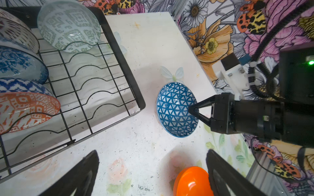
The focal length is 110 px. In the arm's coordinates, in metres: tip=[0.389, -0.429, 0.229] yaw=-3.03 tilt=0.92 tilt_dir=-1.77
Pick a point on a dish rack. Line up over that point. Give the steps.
Dish rack: pixel (130, 72)
Where the gripper would land: (120, 148)
Error right in the image ≈ -0.002 m
Error up in the image ≈ 0.161 m
Image right, in the arm's axes = (cos(yaw), sin(yaw)) = (cos(-3.03), sin(-3.03)) = (-0.994, -0.111)
Image up, in the arm's axes = (-sin(yaw), cos(yaw)) = (0.111, -0.994)
Move = error right × image right + error up × image up = -0.002 × (-0.994, -0.111) + 0.161 × (0.111, -0.994) = (0.020, -0.160) m
Goal = tip + move = (0.389, -0.429) + (0.020, -0.160) = (0.409, -0.589) m
Length of the move = √(0.020² + (-0.160)²) = 0.161 m
Lined up before moving (within 0.02 m)? 0.161 ≥ 0.02, so no
